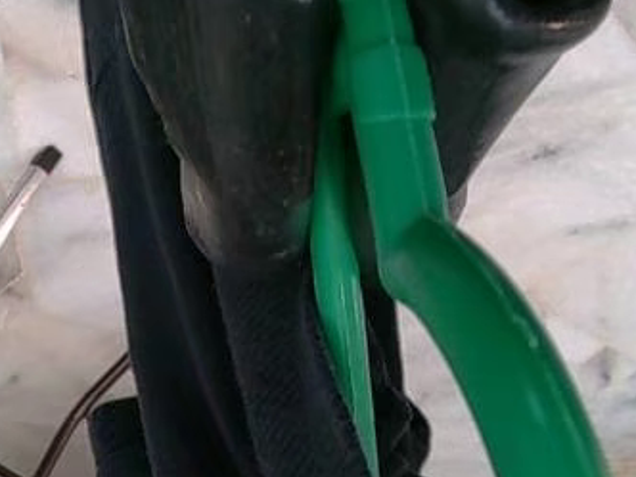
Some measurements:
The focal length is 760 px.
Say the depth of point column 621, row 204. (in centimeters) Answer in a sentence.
In camera coordinates, point column 621, row 204 has a depth of 111.0 cm.

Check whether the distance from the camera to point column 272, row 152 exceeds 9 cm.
Nope.

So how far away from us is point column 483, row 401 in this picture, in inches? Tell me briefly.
Point column 483, row 401 sits 2.4 in from the camera.

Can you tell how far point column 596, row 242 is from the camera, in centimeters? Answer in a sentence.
From where the picture was taken, point column 596, row 242 is about 115.4 cm away.

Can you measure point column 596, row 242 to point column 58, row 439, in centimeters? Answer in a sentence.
The actual distance between point column 596, row 242 and point column 58, row 439 is close to 84.5 cm.

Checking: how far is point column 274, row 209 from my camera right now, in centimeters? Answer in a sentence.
The distance between the lens and point column 274, row 209 is 7.1 cm.

